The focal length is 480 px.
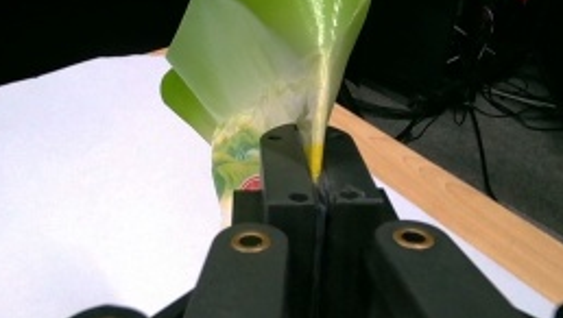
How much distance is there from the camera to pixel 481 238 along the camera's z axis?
0.38 m

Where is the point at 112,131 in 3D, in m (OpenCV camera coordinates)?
(-0.164, -0.027, 0.451)

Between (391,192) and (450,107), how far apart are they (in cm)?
145.9

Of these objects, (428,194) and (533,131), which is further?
(533,131)

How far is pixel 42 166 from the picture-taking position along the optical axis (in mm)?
408

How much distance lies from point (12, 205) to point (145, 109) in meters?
0.16

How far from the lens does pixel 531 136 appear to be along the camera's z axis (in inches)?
64.91

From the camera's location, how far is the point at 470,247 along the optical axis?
35.2 cm

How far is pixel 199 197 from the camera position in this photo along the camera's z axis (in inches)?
15.06

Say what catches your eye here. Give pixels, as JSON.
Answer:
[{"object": "folded green film", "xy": [280, 42]}]

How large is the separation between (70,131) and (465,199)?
0.37 meters

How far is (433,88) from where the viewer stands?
1681mm

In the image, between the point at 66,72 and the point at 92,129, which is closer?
the point at 92,129

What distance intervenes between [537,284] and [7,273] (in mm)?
367

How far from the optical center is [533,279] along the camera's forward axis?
34.8 centimetres

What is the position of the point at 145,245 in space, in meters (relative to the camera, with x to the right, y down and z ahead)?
(-0.099, 0.062, 0.342)

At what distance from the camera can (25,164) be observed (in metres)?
0.41

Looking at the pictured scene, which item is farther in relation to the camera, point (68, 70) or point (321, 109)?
point (68, 70)
